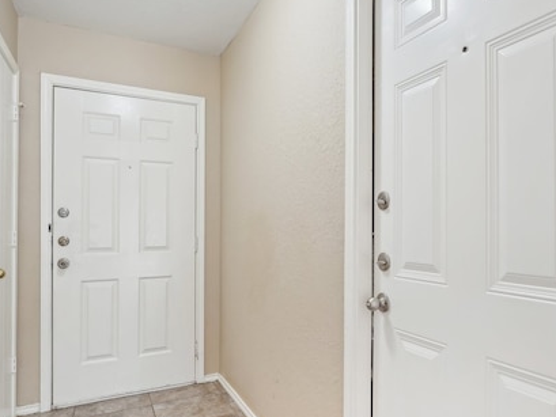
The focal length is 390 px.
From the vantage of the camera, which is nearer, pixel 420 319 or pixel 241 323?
pixel 420 319

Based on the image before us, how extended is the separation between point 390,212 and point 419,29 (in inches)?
21.9

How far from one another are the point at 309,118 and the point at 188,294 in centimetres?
169

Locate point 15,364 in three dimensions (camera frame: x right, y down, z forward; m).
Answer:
(-1.53, 0.92, 2.40)

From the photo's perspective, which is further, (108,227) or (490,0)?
(108,227)

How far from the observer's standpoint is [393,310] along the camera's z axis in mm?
1235

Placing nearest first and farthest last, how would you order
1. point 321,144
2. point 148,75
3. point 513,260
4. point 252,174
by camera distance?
1. point 513,260
2. point 321,144
3. point 252,174
4. point 148,75

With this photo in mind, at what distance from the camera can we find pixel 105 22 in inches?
102

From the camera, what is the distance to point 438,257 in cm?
107

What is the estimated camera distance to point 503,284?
0.89 metres

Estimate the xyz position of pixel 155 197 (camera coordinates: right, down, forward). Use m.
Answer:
(-0.83, -0.07, 2.78)

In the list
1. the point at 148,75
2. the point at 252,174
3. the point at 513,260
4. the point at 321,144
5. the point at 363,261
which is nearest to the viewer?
the point at 513,260

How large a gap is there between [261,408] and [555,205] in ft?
6.05

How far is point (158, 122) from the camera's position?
281cm

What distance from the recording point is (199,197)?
289 centimetres

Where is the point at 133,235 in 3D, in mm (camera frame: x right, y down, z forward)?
(-956, 189, 2716)

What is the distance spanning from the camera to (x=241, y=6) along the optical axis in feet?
7.81

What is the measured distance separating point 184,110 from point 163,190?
59 centimetres

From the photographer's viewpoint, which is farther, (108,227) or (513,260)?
(108,227)

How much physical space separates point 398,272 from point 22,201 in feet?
7.57

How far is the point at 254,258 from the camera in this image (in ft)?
7.46

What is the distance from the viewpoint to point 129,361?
266cm

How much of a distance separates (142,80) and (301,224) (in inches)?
68.1
